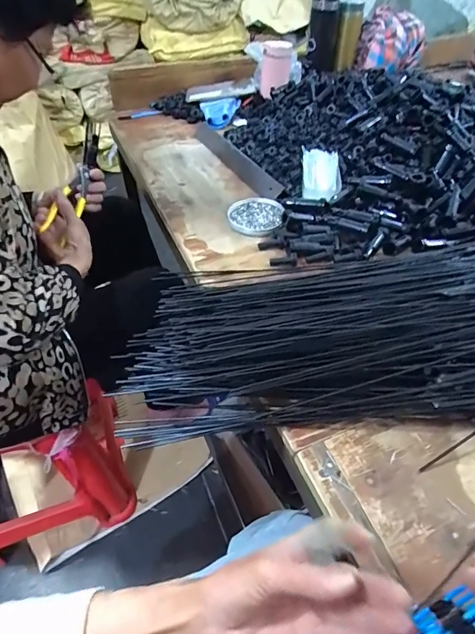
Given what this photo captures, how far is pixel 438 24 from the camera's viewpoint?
216.8 centimetres

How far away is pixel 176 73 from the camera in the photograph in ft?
3.131

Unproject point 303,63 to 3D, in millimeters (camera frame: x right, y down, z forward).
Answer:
(161, -617, 996)

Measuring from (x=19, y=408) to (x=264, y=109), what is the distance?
2.474ft

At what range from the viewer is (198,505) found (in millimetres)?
1080

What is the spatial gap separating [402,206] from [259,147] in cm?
30.8

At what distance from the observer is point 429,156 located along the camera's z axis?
0.649 metres

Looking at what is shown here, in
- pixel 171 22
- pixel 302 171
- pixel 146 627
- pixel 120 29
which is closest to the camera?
pixel 146 627

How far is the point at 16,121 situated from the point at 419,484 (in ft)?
6.302

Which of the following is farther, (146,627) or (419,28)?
(419,28)

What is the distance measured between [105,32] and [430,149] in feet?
5.736

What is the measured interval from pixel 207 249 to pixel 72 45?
5.667 feet

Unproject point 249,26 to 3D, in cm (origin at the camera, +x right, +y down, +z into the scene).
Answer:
(5.0, -122.4, 172.0)

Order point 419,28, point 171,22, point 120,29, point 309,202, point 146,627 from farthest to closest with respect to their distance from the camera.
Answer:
point 120,29 → point 171,22 → point 419,28 → point 309,202 → point 146,627

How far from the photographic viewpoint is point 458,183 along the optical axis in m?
0.625

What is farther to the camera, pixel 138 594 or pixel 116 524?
pixel 116 524

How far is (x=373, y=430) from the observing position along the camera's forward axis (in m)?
0.396

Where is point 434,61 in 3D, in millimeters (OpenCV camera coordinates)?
(571, -738, 1182)

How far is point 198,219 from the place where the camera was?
2.123 ft

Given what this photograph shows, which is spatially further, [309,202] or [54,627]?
[309,202]

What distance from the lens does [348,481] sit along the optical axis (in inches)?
14.28

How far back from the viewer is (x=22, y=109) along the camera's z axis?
180.1 centimetres

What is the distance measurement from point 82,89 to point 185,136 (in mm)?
1401
